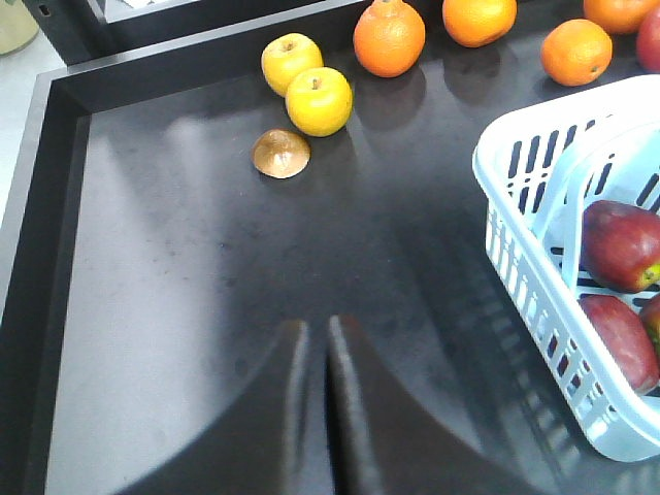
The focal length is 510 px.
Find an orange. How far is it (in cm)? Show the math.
Location: (390, 30)
Edge pixels: (354, 38), (425, 38)
Size in the image = 425 - 354 = 71 px
Actual size ≈ 9.1 cm
Depth = focal length × actual size / size in the image = 510 × 9.1 / 71 = 65.4 cm
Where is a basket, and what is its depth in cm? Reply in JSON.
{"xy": [547, 150], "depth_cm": 48.3}
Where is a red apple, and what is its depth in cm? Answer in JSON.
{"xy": [645, 46], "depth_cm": 58.1}
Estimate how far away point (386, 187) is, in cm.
58.5
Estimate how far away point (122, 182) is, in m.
0.65
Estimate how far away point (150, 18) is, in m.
0.75
